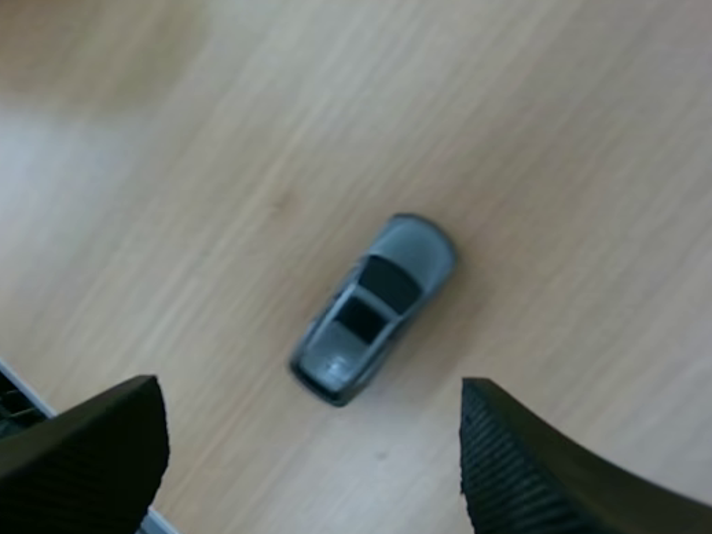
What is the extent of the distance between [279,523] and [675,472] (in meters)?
0.134

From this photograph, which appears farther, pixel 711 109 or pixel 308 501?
pixel 308 501

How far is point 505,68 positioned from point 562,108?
0.078 ft

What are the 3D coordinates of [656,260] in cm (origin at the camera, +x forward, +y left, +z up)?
(16.7, -9.6, 0.2)

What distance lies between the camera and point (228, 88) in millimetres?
198

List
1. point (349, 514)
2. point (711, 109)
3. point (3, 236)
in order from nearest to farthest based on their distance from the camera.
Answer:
point (711, 109), point (349, 514), point (3, 236)

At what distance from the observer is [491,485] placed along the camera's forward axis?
9.4 centimetres

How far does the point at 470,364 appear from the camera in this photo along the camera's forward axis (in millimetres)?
180

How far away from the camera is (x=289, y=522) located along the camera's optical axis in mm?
193

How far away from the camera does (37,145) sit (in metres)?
0.216

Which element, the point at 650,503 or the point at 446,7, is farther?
the point at 446,7

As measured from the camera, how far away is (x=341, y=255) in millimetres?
189

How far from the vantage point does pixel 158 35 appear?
20.4 cm

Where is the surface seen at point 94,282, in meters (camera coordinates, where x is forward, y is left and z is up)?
(0.210, 0.102, -0.006)

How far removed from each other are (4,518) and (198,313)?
13.3cm

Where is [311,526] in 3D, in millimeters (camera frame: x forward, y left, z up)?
(192, 16, -92)

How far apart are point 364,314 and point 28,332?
0.143 metres

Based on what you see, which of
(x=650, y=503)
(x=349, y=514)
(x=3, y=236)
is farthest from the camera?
(x=3, y=236)

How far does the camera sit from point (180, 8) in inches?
7.97

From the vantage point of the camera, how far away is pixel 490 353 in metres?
0.178

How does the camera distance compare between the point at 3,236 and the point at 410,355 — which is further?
the point at 3,236

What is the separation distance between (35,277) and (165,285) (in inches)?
2.28

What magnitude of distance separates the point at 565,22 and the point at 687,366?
119 mm
